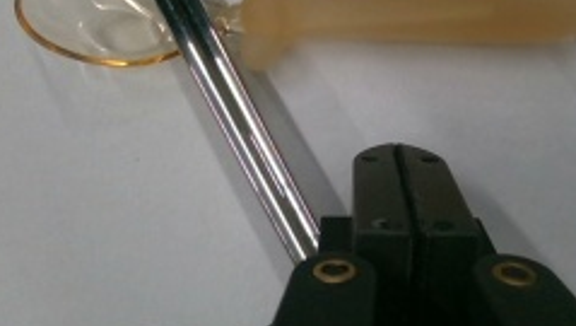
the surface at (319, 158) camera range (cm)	11.6
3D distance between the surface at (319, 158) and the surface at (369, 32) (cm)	3.0
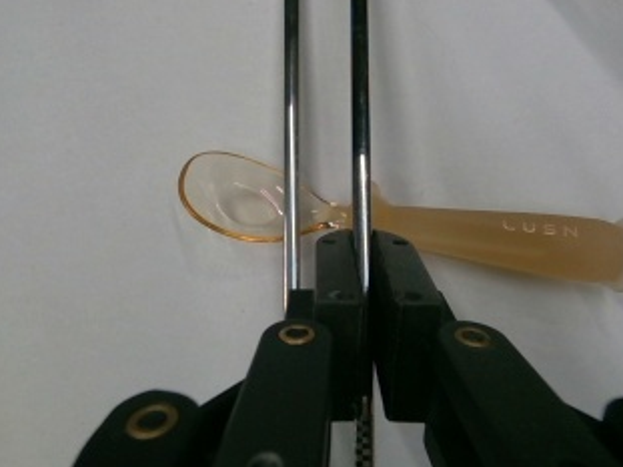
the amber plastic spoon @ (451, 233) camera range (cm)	12.2
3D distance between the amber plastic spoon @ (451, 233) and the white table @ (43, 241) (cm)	12.6
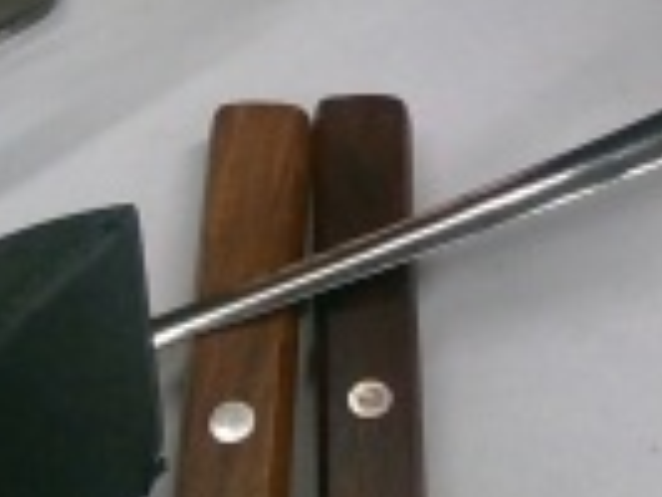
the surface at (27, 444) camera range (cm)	7.8
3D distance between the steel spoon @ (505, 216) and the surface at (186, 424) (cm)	5.4
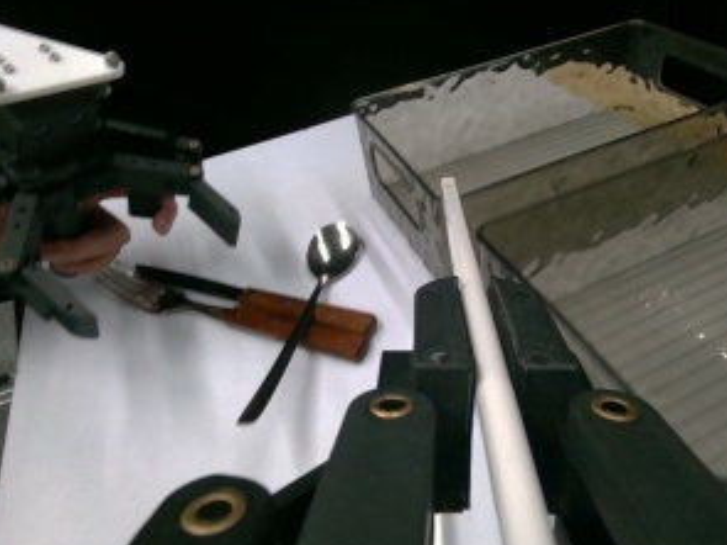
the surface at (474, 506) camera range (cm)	23.2
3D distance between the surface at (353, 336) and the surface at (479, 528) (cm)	12.7
